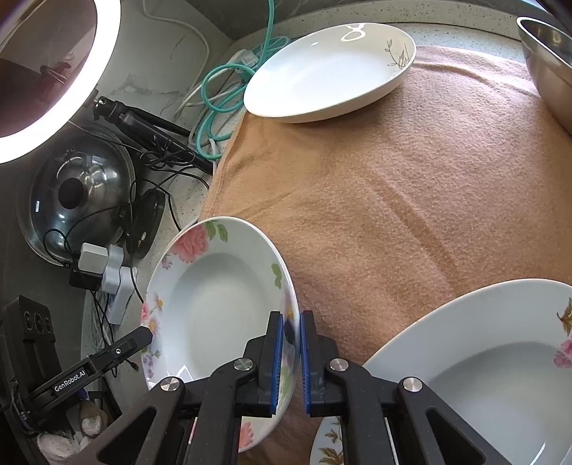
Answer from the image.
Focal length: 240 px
> Distance from the tan towel @ (404, 201) to the surface at (240, 147)? Use a full sentence.
The direct distance between the surface at (240, 147) and the tan towel @ (404, 201) works out to 17 centimeters.
> Do you think the surface at (379, 309) or the surface at (384, 178) is closer to the camera? Use a full sentence.
Of the surface at (379, 309) and the surface at (384, 178), the one in front from the camera's view is the surface at (379, 309).
> From this vantage point, how far off is the tan towel @ (404, 201)? Use a full sentence.
The distance from the camera to the tan towel @ (404, 201) is 13 centimeters.
